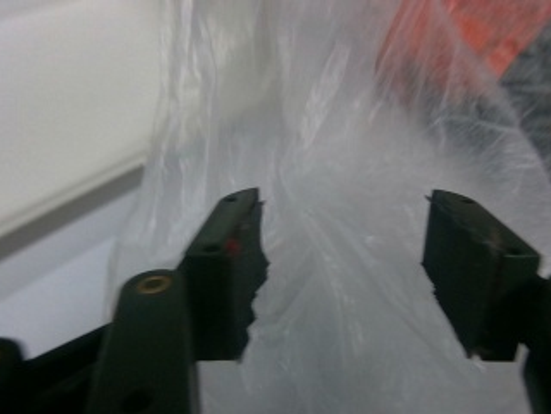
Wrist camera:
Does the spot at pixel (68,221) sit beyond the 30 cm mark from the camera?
No
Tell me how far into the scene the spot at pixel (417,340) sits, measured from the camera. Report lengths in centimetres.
About 14.0 cm
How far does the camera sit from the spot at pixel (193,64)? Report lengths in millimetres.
About 234 mm
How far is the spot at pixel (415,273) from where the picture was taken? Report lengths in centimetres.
About 15.6 cm
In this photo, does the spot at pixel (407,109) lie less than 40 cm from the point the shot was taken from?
Yes
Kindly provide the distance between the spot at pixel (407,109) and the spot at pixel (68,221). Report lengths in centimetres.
About 18.3 cm
